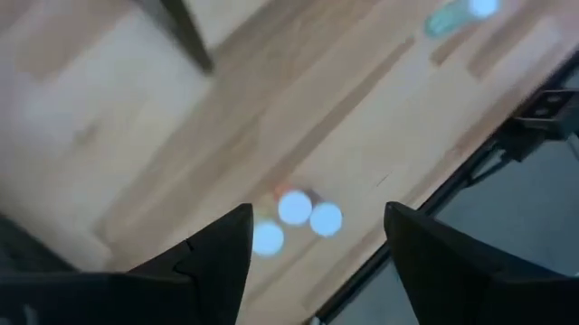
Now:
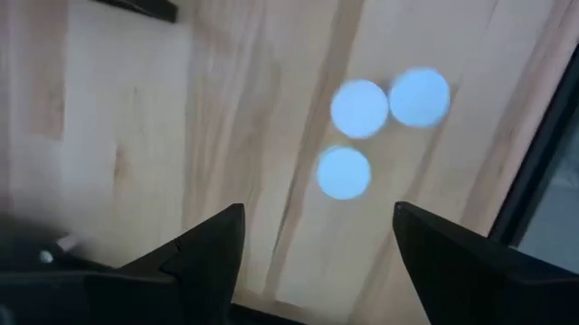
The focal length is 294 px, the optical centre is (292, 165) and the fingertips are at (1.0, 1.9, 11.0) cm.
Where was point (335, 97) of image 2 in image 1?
[285, 195]
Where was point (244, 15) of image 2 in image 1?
[254, 98]
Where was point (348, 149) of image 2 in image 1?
[278, 227]
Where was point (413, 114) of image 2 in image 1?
[319, 226]
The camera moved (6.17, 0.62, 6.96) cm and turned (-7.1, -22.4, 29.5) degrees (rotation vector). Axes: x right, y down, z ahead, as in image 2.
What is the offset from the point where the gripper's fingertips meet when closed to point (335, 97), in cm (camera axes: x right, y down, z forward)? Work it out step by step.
Match in image 1: (285, 195)
Lens distortion: small
With the camera's turn undone = (285, 195) rotated by (7.1, 22.4, -29.5) degrees = (407, 129)
Parallax in x = 407 - 335 = 72 px
Pixels from centre = 407 - 292 = 115 px
Depth = (focal length × move right - pixels from centre × move ahead) / parallax = (294 × 6.17 - 115 × 6.96) / 72 = (1813.98 - 800.4) / 72 = 1013.58 / 72 = 14.1 cm
Right of the camera = (x - centre x) × depth / focal length = (335 - 292) × 14.1 / 294 = 2.1 cm
Down from the camera = (y - centre y) × depth / focal length = (97 - 165) × 14.1 / 294 = -3.3 cm
From the fingertips = (right, down, depth) - fingertips = (2.1, -3.3, 14.1) - (1.0, 1.9, 11.0) = (1.1, -5.2, 3.1) cm
Would the fingertips close on that exact spot? no
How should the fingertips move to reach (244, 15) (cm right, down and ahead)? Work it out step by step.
Match in image 1: (254, 98)
Lens distortion: small
With the camera's turn undone = (254, 98) rotated by (7.1, 22.4, -29.5) degrees = (327, 58)
Parallax in x = 327 - 244 = 83 px
Pixels from centre = 327 - 292 = 35 px
Depth = (focal length × move right - pixels from centre × move ahead) / parallax = (294 × 6.17 - 35 × 6.96) / 83 = (1813.98 - 243.6) / 83 = 1570.38 / 83 = 18.9 cm
Right of the camera = (x - centre x) × depth / focal length = (244 - 292) × 18.9 / 294 = -3.1 cm
Down from the camera = (y - centre y) × depth / focal length = (15 - 165) × 18.9 / 294 = -9.6 cm
From the fingertips = (right, down, depth) - fingertips = (-3.1, -9.6, 18.9) - (1.0, 1.9, 11.0) = (-4.1, -11.5, 7.9) cm
Would the fingertips close on that exact spot? no
